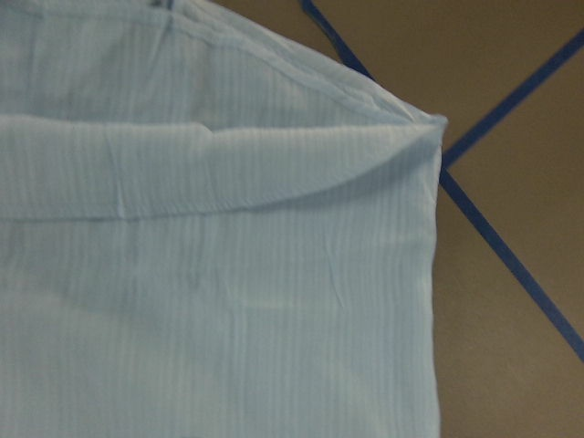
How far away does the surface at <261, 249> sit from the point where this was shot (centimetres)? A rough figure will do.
28 cm
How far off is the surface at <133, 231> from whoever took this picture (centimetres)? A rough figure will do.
27 cm
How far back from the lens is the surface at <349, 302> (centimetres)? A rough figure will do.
28 cm
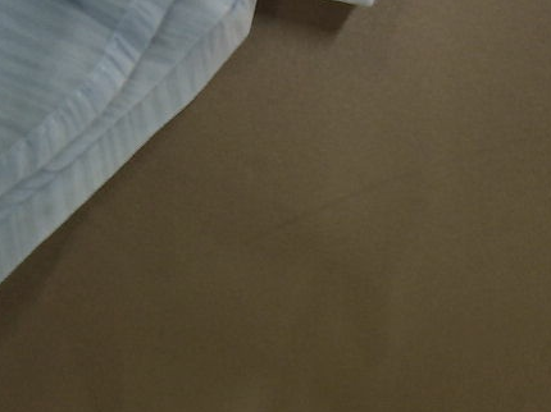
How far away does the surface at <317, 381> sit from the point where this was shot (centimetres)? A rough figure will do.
20 cm
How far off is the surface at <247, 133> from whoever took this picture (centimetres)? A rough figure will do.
20 cm
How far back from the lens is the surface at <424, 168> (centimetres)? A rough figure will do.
21 cm
